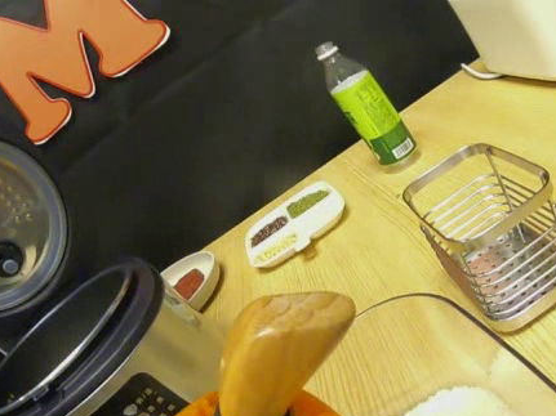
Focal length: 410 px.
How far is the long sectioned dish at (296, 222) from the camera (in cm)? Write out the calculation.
True span: about 16.8 cm
Opposite edges: (249, 259), (339, 191)
Apparent span = sqrt((339 - 249)^2 + (259 - 191)^2) = 113 px
Distance from the camera = focal length * true span / apparent span = 410 * 16.8 / 113 = 61.0 cm
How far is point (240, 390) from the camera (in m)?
0.101
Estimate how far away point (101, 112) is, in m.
0.698
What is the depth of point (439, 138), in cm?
53.8
